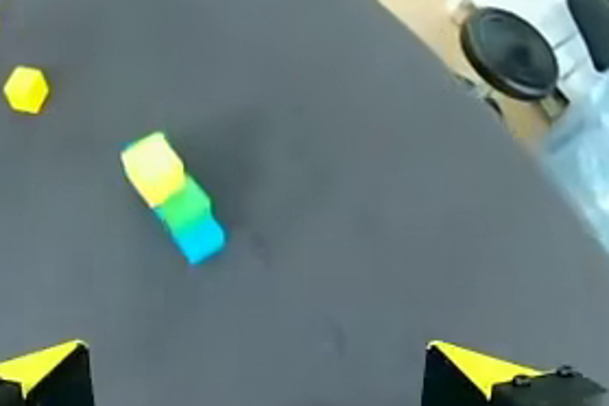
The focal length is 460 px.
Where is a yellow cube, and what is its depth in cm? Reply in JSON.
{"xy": [156, 171], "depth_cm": 29.4}
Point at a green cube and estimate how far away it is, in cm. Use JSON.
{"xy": [188, 204], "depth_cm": 31.8}
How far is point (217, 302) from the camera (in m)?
0.350
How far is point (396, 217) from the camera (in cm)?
39.9
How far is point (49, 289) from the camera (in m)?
0.336
